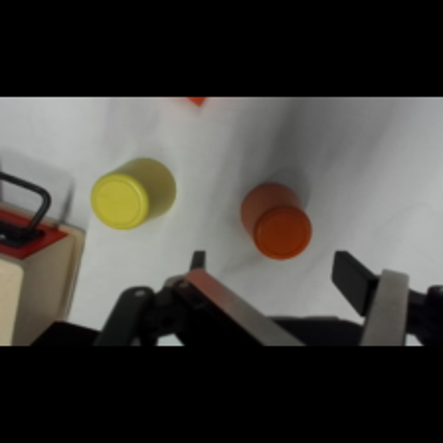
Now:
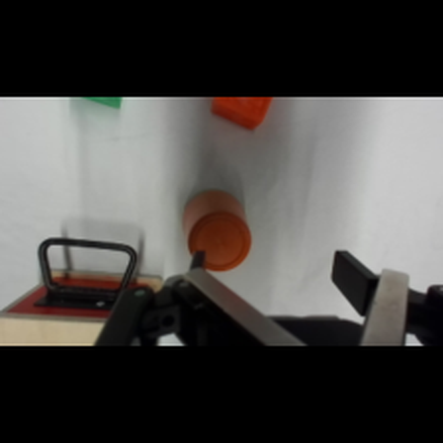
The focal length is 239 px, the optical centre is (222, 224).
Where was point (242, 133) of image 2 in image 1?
[188, 107]
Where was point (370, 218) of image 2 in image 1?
hidden
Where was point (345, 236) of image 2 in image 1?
hidden
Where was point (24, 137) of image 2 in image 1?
out of view
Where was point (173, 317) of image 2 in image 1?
on the gripper
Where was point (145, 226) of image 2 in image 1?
[76, 177]
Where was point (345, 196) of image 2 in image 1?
hidden
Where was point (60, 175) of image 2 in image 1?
out of view
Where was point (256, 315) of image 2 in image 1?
on the gripper
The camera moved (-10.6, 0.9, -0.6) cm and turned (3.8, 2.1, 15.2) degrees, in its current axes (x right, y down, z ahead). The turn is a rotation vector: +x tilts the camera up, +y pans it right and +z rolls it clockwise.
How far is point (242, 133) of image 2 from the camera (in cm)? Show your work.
In image 1: (188, 107)
Lens distortion: small
Corrected for the turn = (188, 107) rotated by (-3.8, -2.1, -15.2) degrees = (153, 139)
Parallax in x = 153 − 242 = -89 px
Pixels from centre = 153 − 222 = -69 px
Depth = (focal length × move right − pixels from centre × move ahead) ÷ parallax = (239 × (-10.6) − (-69) × (-0.6)) ÷ (-89) = (-2533.4 − 41.4) ÷ (-89) = -2574.8 ÷ (-89) = 28.9 cm
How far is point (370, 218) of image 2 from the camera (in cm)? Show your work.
In image 1: hidden, so can't triangulate
Depth by eye ≈ 32.6 cm
